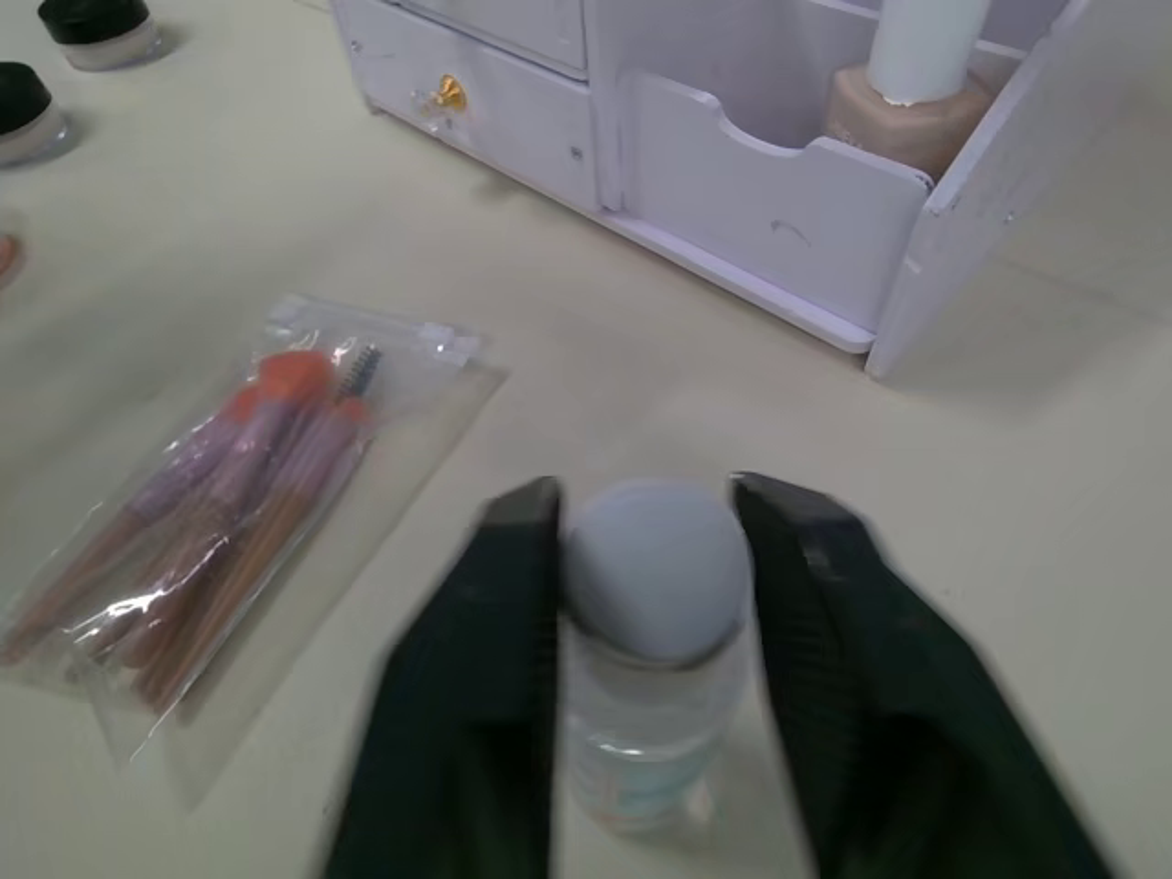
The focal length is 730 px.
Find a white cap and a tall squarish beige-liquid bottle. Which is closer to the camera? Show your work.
White cap: pixel (656, 550), depth ≈ 8.6 cm
Tall squarish beige-liquid bottle: pixel (909, 108), depth ≈ 18.4 cm
Comparison: 8.6 < 18.4
Closer: white cap
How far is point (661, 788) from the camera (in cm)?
11.7
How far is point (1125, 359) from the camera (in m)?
0.22
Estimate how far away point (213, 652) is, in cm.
18.9
